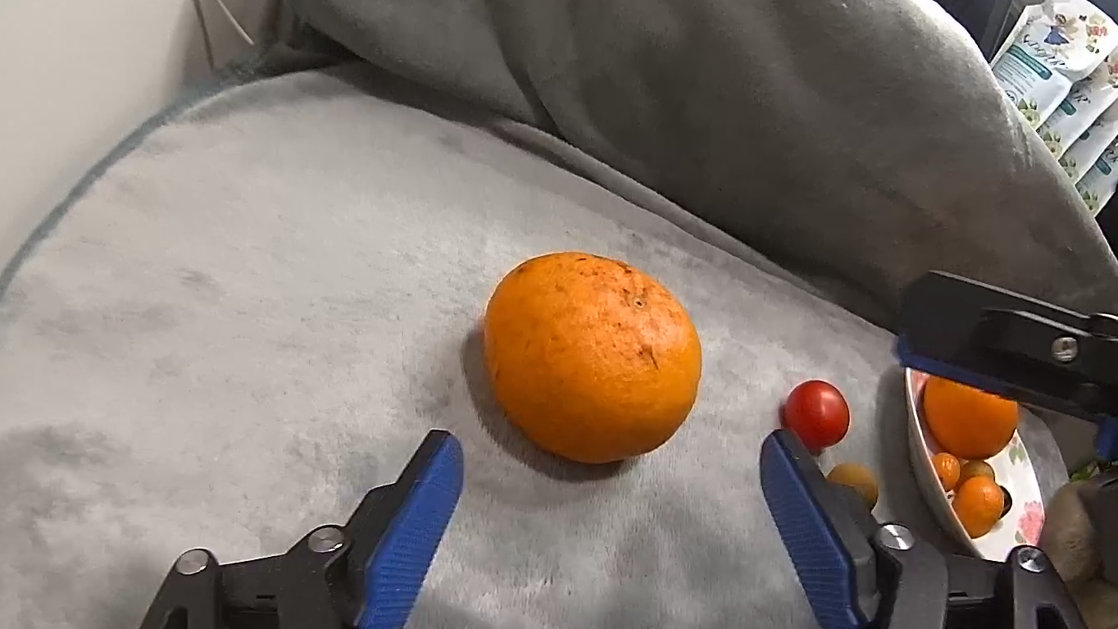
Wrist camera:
| closest to lens, the large orange seen at (x=593, y=356) or the grey back cushion seen at (x=665, y=30) | large orange |
| the large orange seen at (x=593, y=356) grasp width (mm) | 68 |
| the large orange seen at (x=593, y=356) ↔ the grey back cushion seen at (x=665, y=30) distance (mm) | 180 |
